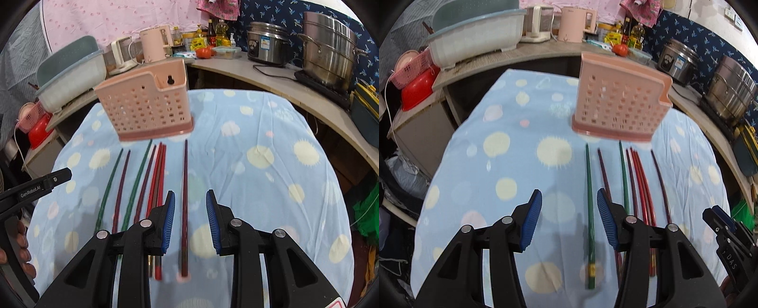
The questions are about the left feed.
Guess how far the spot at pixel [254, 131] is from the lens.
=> 0.283 m.
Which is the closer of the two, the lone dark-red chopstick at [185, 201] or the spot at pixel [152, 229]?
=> The spot at pixel [152, 229].
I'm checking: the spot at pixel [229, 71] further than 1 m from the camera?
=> No.
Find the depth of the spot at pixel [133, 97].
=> 0.241 m.
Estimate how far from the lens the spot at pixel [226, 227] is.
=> 0.076 m.
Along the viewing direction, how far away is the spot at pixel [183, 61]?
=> 0.234 m.
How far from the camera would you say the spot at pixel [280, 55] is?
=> 0.528 m.
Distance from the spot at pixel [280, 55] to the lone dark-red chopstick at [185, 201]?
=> 0.851 m.
